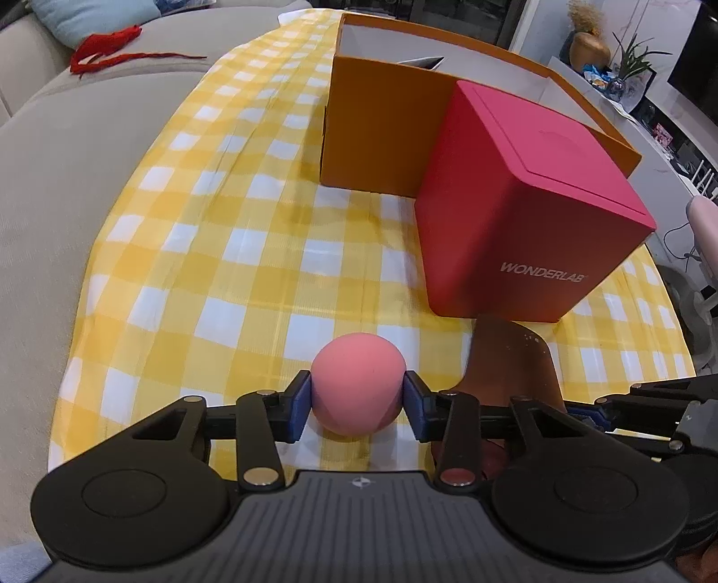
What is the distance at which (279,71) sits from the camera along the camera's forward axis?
39.0cm

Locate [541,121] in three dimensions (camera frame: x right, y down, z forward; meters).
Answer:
(0.115, -0.114, 0.169)

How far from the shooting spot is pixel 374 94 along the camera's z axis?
0.639 feet

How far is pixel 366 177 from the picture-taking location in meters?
0.258

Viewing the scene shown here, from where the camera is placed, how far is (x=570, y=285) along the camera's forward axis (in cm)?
18.7

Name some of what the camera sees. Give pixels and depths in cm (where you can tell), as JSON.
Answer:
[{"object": "pink soft ball", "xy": [356, 383], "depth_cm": 13.2}, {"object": "open orange box", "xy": [377, 134], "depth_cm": 22.3}, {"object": "red cord", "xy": [112, 45]}, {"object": "grey sofa", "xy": [67, 188]}, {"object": "yellow checked cloth", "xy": [202, 251], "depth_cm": 21.4}]

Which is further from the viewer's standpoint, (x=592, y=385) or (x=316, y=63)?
(x=316, y=63)

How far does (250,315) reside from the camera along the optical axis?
197mm

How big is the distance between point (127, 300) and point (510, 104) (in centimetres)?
27.9

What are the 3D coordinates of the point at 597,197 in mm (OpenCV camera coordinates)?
(120, -52, 133)

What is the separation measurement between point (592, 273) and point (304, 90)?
0.380m

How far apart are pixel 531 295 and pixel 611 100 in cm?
216.3

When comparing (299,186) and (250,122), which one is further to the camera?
(250,122)

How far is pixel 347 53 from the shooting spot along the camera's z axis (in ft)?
1.064

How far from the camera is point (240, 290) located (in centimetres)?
20.5

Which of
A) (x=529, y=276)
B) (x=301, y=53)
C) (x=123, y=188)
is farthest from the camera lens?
(x=301, y=53)

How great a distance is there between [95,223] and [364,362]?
26.9 cm

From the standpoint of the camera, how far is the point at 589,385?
206 mm
